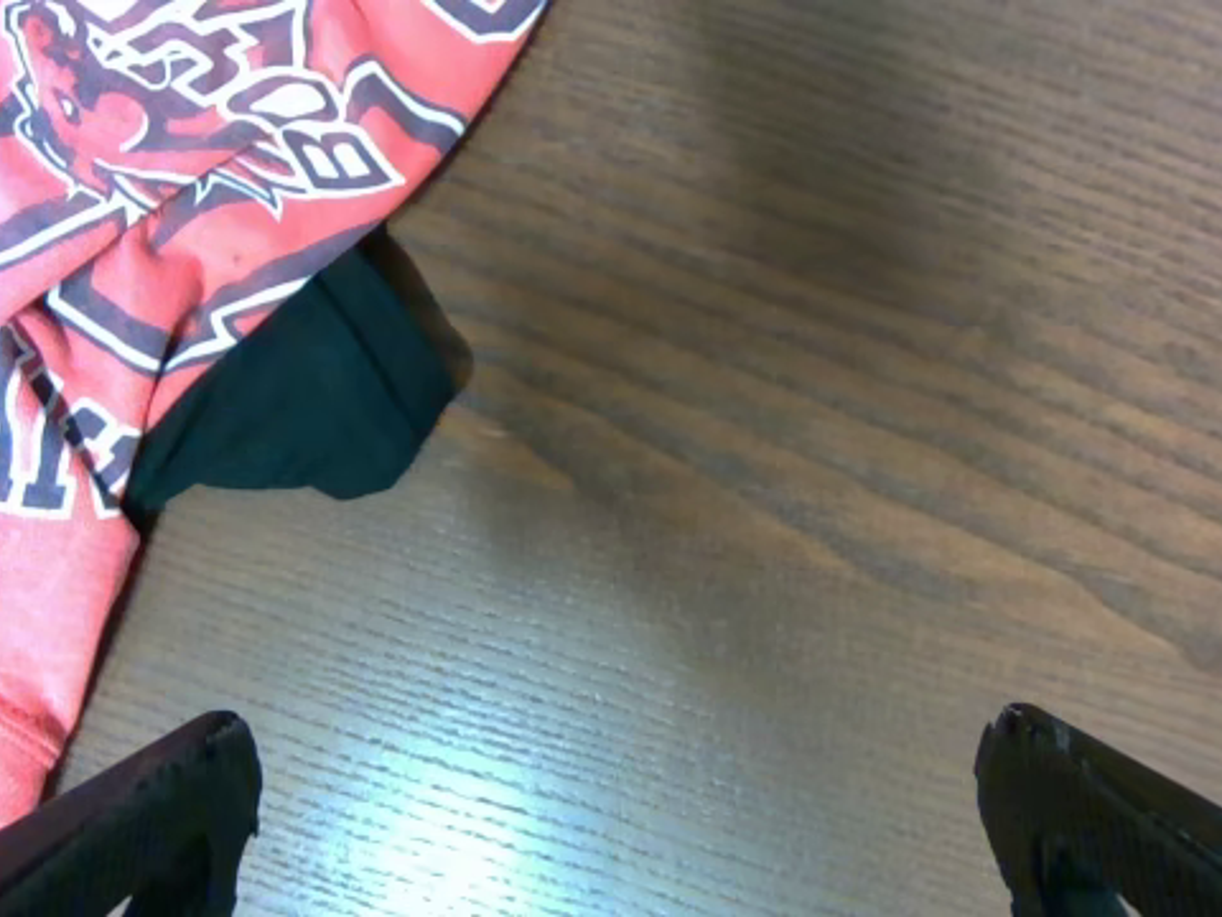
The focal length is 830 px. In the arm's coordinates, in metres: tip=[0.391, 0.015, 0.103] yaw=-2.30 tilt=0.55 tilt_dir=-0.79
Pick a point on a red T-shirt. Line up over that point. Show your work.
Red T-shirt: at (95, 166)
Spot straight below the gripper: (597, 636)
Offset right in the image ≈ -0.116 m
Offset up in the image ≈ 0.107 m
Image right, in the arm's axes = (cos(yaw), sin(yaw)) = (cos(-2.30), sin(-2.30)) = (-0.666, -0.746)
Image up, in the arm's axes = (-sin(yaw), cos(yaw)) = (0.746, -0.666)
Move = offset right * image right + offset up * image up = -0.116 * (-0.666, -0.746) + 0.107 * (0.746, -0.666) = (0.157, 0.015) m
Goal = tip + move = (0.391, 0.015) + (0.157, 0.015) = (0.548, 0.030) m
Distance to move = sqrt(0.157^2 + 0.015^2) = 0.158 m
Lined up to begin with (within 0.02 m)? 0.158 >= 0.02, so no
